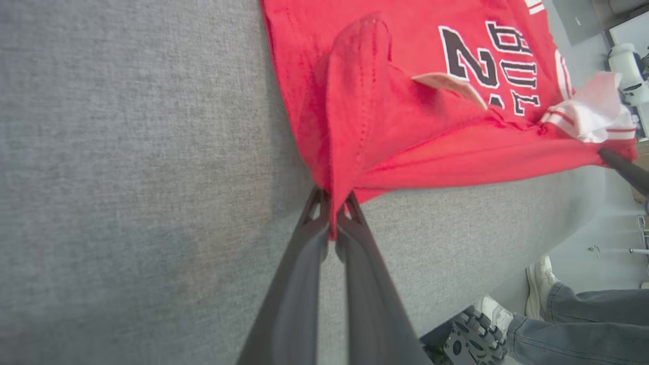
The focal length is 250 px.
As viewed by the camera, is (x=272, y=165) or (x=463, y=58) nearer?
(x=272, y=165)

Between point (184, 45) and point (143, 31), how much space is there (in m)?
0.016

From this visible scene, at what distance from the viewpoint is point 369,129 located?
96 mm

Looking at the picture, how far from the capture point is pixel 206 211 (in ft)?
0.347

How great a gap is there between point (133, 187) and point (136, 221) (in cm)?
1.3

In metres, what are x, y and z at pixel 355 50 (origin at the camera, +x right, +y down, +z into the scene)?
(0.012, -0.049, 0.098)

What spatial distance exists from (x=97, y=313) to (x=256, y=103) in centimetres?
10.6

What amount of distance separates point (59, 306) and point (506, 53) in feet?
1.203

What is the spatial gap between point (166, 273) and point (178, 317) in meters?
0.020

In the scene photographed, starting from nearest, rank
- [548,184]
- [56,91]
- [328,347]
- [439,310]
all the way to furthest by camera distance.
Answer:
[56,91] → [328,347] → [439,310] → [548,184]

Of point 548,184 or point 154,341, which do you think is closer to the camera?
point 154,341

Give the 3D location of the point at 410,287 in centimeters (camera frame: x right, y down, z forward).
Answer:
(5.8, 7.6, 16.5)

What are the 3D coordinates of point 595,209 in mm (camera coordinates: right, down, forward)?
(444, 58, 382)

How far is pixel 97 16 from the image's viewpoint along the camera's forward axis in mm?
92

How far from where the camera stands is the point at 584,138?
0.245 meters

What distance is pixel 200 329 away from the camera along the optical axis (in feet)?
0.339

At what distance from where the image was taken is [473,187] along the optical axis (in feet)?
0.653

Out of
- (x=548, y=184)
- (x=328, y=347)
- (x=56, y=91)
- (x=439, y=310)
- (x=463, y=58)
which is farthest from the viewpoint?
(x=548, y=184)

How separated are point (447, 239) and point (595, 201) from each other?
0.402 meters

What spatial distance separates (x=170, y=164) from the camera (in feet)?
0.330

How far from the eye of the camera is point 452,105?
0.157 meters

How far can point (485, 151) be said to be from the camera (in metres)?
0.193

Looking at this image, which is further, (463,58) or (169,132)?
(463,58)
